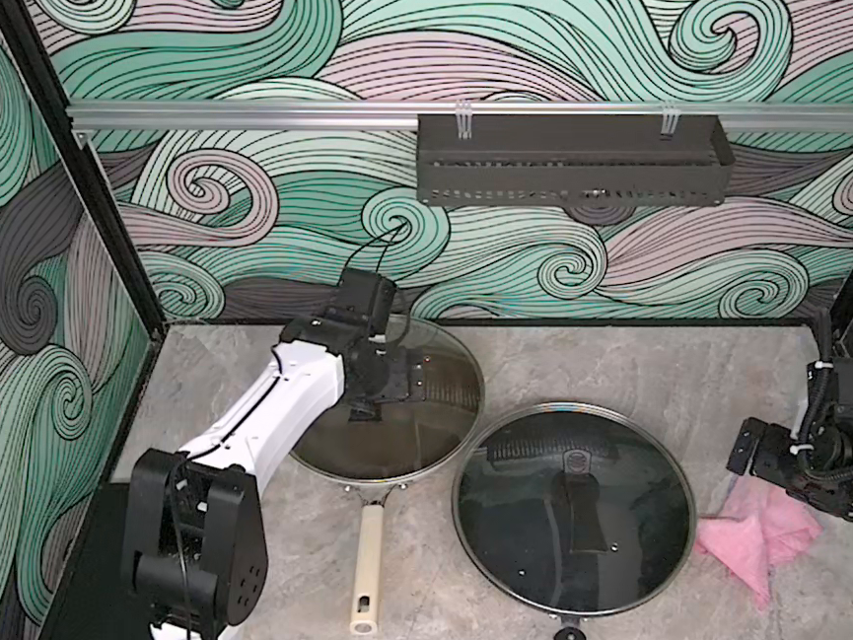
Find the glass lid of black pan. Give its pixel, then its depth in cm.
(573, 511), 106.2 cm
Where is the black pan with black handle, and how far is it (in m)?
(572, 514), 1.062 m
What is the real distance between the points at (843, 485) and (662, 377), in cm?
54.1
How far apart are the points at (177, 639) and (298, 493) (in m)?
0.466
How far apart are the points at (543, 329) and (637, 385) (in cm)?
18.7
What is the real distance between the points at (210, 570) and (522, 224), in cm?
76.5
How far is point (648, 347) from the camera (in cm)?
121.3
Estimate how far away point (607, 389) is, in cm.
114.9
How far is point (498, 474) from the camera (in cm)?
112.7
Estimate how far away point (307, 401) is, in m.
0.629
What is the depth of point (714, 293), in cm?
123.5
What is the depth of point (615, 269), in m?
1.206
